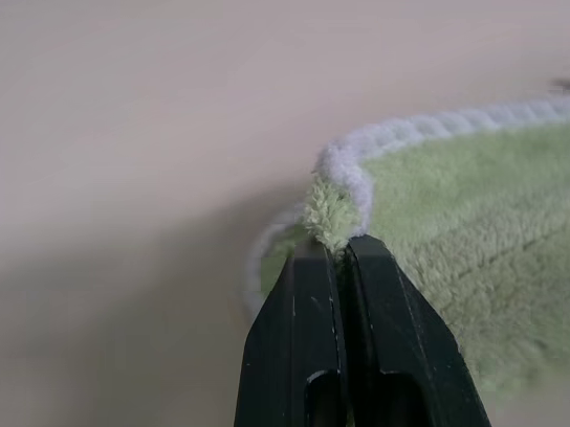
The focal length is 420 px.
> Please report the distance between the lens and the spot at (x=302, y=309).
about 68 millimetres
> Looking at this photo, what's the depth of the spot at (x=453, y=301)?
about 105 millimetres
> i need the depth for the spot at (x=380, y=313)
about 66 millimetres
